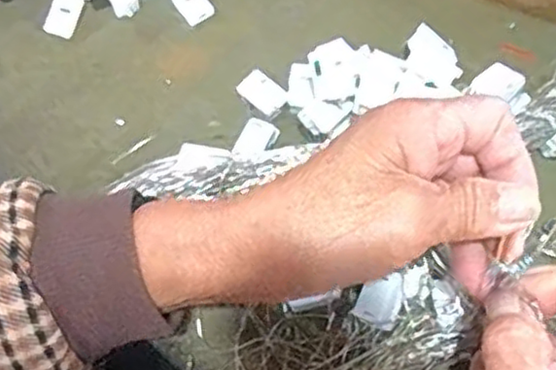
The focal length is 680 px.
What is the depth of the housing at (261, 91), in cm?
39.0
